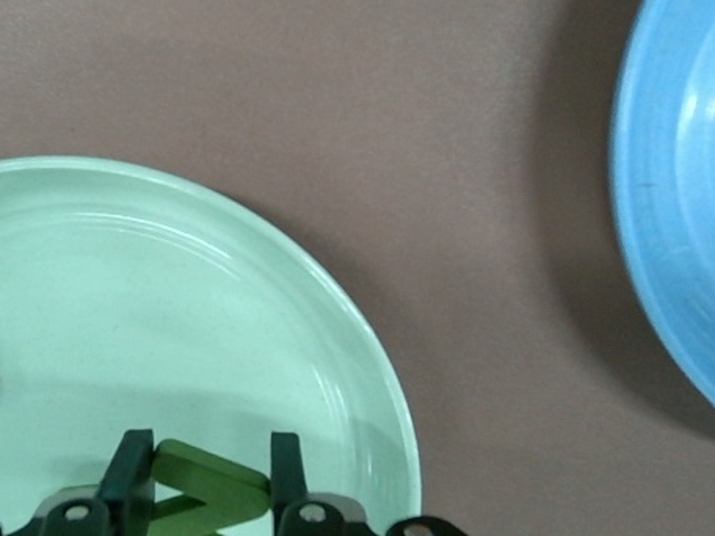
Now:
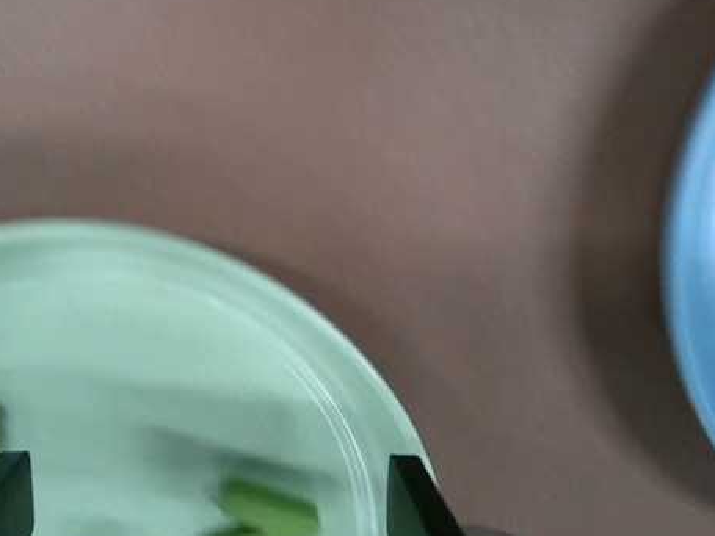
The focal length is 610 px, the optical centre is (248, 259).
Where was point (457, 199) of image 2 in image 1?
[427, 138]
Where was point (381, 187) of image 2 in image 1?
[354, 127]
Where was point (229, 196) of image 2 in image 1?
[207, 140]
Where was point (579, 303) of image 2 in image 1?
[550, 239]
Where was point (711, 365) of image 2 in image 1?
[676, 290]
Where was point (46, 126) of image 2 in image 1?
[29, 75]
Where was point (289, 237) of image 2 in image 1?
[265, 179]
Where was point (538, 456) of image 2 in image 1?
[515, 394]
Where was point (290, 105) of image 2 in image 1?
[264, 49]
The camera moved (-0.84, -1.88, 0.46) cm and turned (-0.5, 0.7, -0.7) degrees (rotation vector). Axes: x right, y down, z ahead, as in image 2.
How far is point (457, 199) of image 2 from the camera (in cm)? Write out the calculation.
In image 1: (427, 138)
Lens distortion: small
Without the rotation = (427, 138) rotated by (0.5, -0.7, 0.7) degrees = (421, 135)
Shift in y = 135 − 199 = -64 px
Pixels from centre = 135 − 259 = -124 px
Depth = (focal length × move down − pixels from centre × move ahead) ÷ shift = (610 × (-1.88) − (-124) × 0.46) ÷ (-64) = (-1146.8 − (-57.04)) ÷ (-64) = -1089.76 ÷ (-64) = 17.0 cm
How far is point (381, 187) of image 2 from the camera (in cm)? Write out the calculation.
In image 1: (354, 127)
Lens distortion: small
Without the rotation = (354, 127) rotated by (0.5, -0.7, 0.7) degrees = (348, 123)
Shift in y = 123 − 187 = -64 px
Pixels from centre = 123 − 259 = -136 px
Depth = (focal length × move down − pixels from centre × move ahead) ÷ shift = (610 × (-1.88) − (-136) × 0.46) ÷ (-64) = (-1146.8 − (-62.56)) ÷ (-64) = -1084.24 ÷ (-64) = 16.9 cm
